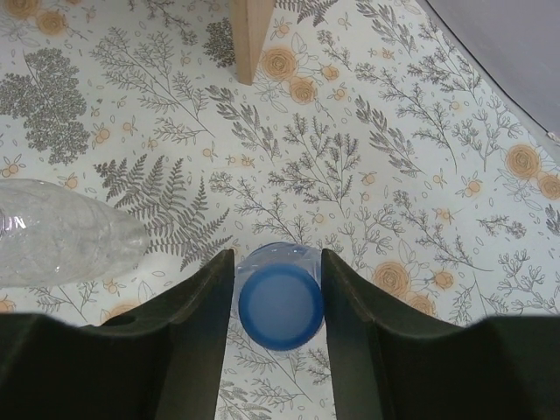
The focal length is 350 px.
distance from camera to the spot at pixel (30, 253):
7 inches
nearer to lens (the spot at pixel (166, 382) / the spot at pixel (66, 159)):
The spot at pixel (166, 382)
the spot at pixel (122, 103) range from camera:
14 inches
